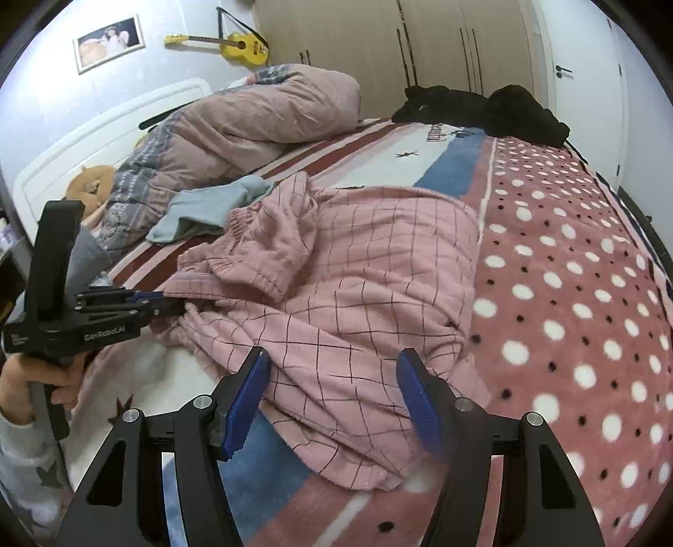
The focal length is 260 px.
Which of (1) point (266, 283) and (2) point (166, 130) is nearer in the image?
(1) point (266, 283)

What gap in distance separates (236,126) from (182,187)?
0.219 meters

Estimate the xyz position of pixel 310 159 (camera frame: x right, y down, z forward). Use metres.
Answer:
(-0.050, -0.319, 0.596)

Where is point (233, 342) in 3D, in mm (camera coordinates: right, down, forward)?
(-60, 35, 152)

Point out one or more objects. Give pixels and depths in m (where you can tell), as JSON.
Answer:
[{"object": "pale blue garment", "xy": [202, 211], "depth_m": 0.366}, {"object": "pink checked pants", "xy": [348, 269], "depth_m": 0.163}, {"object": "rolled quilt", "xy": [253, 121], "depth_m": 0.589}, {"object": "patterned bedspread", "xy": [568, 295]}]

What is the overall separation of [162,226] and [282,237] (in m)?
0.392

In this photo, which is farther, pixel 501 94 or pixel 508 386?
pixel 501 94

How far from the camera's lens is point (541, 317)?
13.8 cm

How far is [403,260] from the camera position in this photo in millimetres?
149

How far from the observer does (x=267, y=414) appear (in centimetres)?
12.6

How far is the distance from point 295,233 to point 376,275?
0.062 meters

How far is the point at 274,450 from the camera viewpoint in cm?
12.3

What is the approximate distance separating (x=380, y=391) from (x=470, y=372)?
0.048m

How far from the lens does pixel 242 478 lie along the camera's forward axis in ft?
0.365

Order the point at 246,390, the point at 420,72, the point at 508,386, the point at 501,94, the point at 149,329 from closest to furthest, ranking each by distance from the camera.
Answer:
the point at 246,390
the point at 508,386
the point at 149,329
the point at 501,94
the point at 420,72

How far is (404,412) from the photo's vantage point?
10.4 centimetres

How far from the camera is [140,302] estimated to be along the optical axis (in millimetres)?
173

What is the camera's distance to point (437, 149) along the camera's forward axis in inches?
18.61
